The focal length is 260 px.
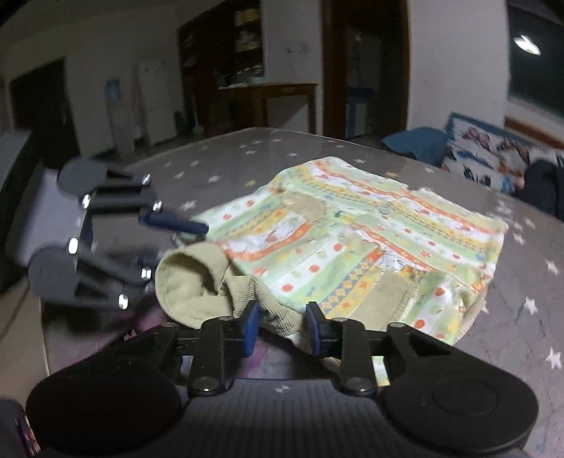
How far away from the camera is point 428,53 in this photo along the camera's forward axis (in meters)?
1.277

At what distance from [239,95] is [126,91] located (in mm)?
2678

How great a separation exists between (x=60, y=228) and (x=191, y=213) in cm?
19.1

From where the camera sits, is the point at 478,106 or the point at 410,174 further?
the point at 478,106

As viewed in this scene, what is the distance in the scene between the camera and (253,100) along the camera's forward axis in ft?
5.688

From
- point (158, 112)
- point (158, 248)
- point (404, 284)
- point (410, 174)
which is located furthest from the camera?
point (158, 112)

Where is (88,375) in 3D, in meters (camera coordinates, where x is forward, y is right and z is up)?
(0.046, -0.051, -0.035)

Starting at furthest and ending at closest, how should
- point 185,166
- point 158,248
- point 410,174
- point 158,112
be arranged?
point 158,112
point 185,166
point 410,174
point 158,248

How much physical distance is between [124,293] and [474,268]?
302 mm

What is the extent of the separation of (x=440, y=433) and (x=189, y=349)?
80mm

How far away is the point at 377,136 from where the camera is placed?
3.137 meters

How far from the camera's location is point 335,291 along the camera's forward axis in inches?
7.29

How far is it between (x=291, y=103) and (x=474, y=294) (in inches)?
103.02

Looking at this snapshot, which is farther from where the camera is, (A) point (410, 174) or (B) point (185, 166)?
(B) point (185, 166)

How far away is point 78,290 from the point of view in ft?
0.435

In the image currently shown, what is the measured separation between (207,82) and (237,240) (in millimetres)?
4041

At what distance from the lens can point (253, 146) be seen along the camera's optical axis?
0.567 metres

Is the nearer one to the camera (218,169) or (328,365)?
(328,365)

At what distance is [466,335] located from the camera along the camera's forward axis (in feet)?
0.509

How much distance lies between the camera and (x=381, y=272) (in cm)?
19.8

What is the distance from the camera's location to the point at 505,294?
0.179 metres

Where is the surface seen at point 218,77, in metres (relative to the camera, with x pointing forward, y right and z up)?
(3.475, -1.069, 2.617)

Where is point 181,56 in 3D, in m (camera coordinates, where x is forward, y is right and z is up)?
(3.114, -1.627, 2.911)
